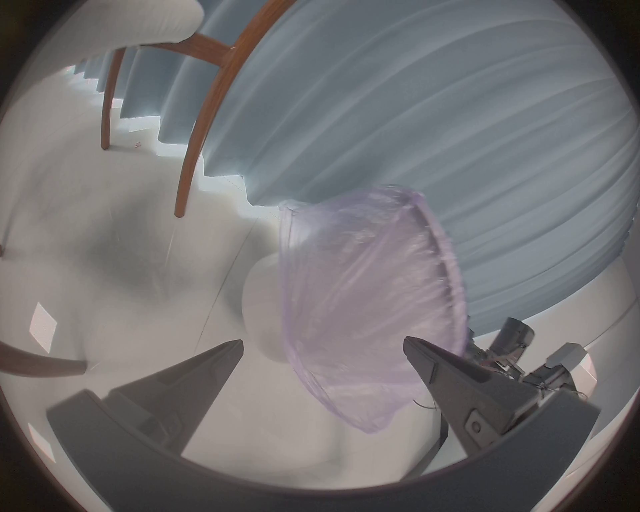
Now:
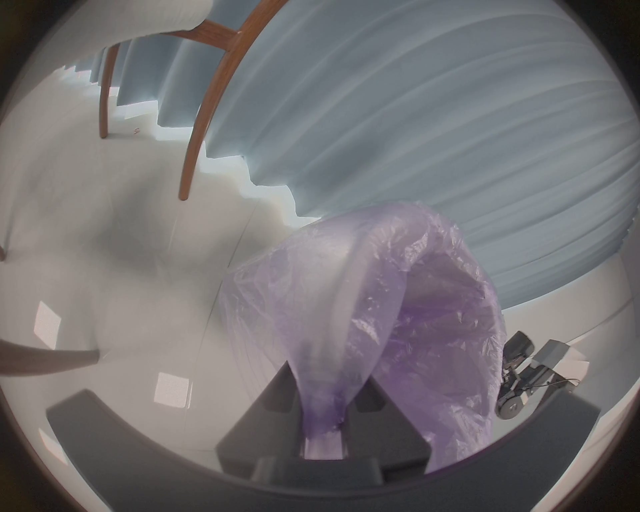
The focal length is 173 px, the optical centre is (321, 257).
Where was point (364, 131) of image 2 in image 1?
[361, 150]
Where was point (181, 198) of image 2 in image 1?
[177, 215]
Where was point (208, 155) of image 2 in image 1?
[206, 173]
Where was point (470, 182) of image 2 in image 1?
[470, 199]
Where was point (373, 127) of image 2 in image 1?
[371, 146]
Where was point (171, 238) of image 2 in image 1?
[164, 255]
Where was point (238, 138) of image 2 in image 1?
[236, 157]
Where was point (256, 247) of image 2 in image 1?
[251, 268]
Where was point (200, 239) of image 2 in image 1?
[193, 257]
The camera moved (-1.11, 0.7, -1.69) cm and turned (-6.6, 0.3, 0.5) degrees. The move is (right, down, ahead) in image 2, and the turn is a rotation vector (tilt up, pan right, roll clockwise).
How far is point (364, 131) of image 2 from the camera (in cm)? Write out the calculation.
In image 1: (361, 150)
Lens distortion: too large to triangulate
Depth by eye: about 41.1 cm
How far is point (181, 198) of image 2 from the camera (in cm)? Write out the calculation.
In image 1: (177, 215)
Lens distortion: too large to triangulate
Depth by eye: about 35.1 cm
